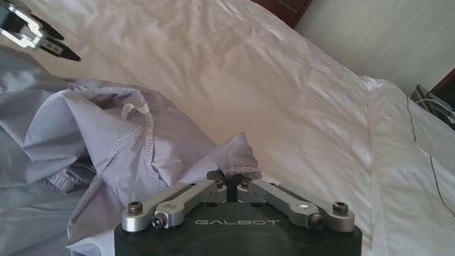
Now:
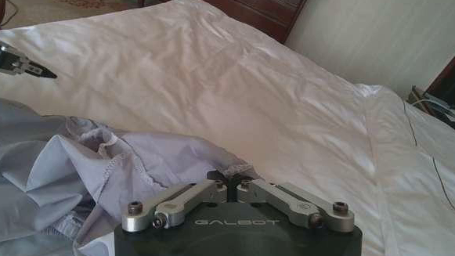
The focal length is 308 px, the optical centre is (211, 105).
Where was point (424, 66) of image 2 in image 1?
[431, 66]
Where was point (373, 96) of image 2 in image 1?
[377, 90]
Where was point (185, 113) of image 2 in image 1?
[187, 83]
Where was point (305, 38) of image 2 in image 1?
[315, 26]
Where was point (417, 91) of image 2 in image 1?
[421, 90]
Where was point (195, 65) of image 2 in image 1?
[202, 38]
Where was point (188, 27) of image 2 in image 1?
out of view
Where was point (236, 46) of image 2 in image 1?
[245, 24]
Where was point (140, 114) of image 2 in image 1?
[142, 80]
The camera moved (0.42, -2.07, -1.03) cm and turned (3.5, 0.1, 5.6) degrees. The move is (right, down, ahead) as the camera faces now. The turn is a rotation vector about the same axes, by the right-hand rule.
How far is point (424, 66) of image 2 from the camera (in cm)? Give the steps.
Same point in image 1: (431, 66)
Lens distortion: small
With the camera's turn undone = (431, 66) rotated by (-3.5, -0.1, -5.6) degrees = (425, 64)
Shift in y = 64 - 66 = -2 px, too small to triangulate
Depth by eye ≈ 323.6 cm
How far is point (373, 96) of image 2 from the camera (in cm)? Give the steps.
Same point in image 1: (377, 90)
Lens distortion: small
With the camera's turn undone = (377, 90) rotated by (-3.5, -0.1, -5.6) degrees = (375, 93)
Shift in y = 93 - 96 = -3 px, too small to triangulate
Depth by eye ≈ 153.6 cm
